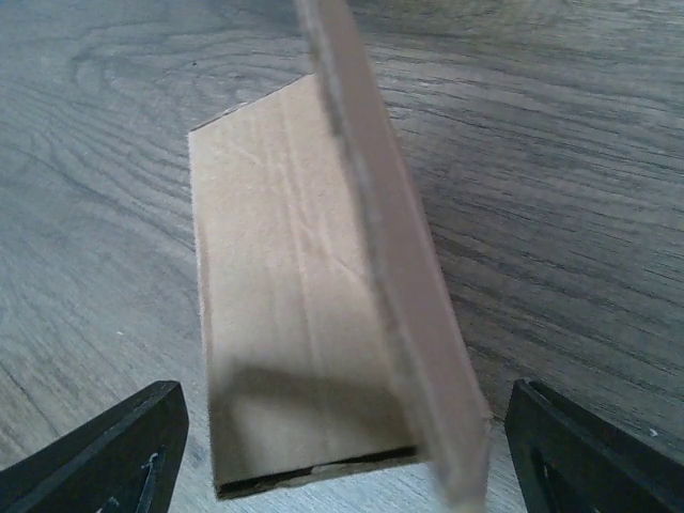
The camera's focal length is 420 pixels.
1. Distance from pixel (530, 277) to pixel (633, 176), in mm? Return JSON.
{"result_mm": 61}
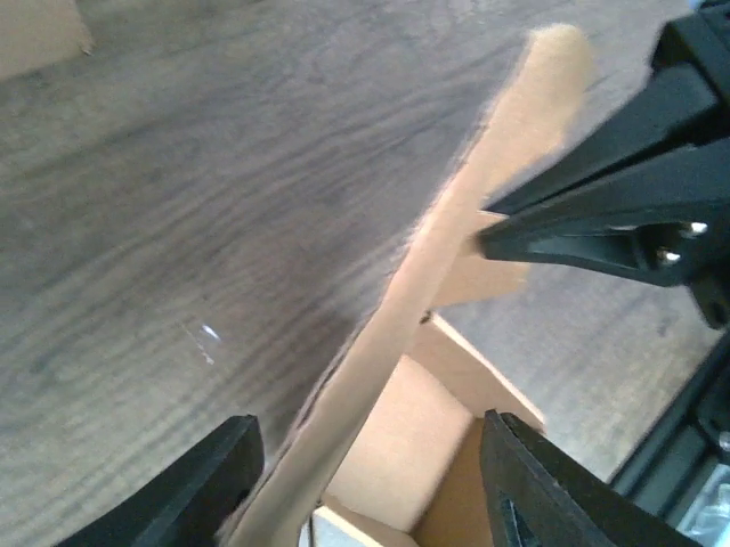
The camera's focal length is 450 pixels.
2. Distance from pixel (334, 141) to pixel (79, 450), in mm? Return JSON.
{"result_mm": 257}
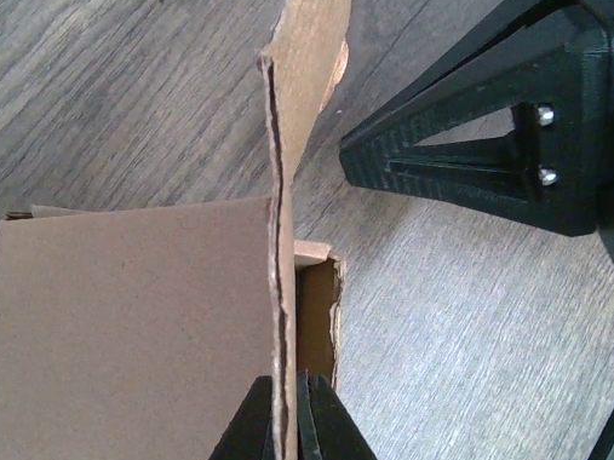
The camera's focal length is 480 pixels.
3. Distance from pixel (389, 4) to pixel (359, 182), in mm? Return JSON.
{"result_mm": 130}
